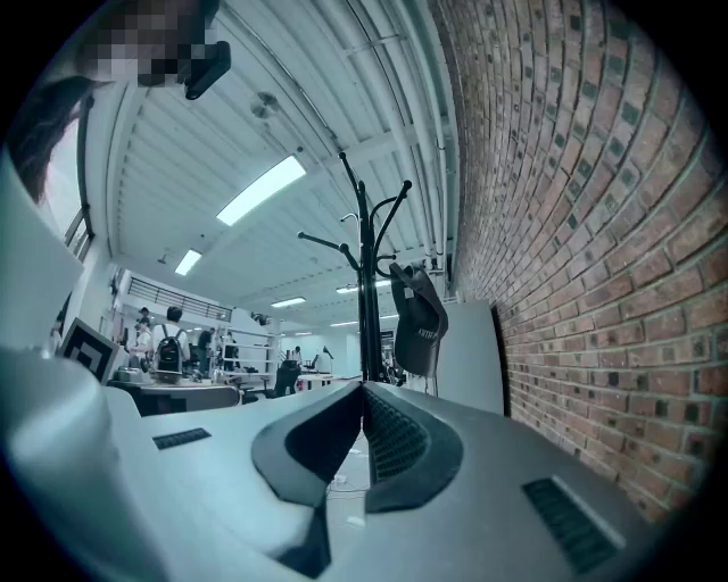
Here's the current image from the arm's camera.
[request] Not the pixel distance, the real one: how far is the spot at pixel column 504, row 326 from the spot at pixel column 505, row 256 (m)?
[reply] 0.51
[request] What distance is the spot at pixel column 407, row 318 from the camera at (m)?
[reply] 0.45
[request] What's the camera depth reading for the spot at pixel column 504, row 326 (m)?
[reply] 1.03
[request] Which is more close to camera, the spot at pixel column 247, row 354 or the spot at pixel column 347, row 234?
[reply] spot at pixel column 347, row 234
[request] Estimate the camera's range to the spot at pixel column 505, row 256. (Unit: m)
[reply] 0.89
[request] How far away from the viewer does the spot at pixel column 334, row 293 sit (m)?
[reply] 4.08
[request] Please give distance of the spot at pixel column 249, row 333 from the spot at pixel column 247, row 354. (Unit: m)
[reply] 0.54
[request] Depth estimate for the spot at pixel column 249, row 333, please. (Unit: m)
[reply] 3.90
